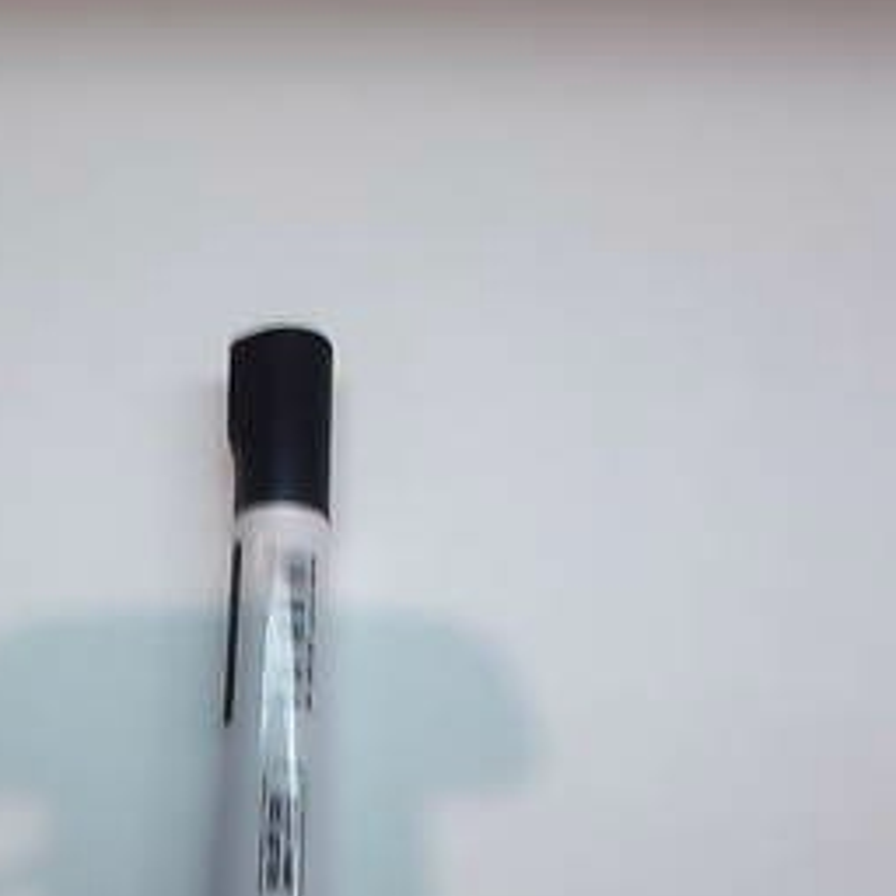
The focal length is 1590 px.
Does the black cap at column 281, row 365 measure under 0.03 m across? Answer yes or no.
yes
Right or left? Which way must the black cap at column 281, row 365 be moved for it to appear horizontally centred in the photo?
right
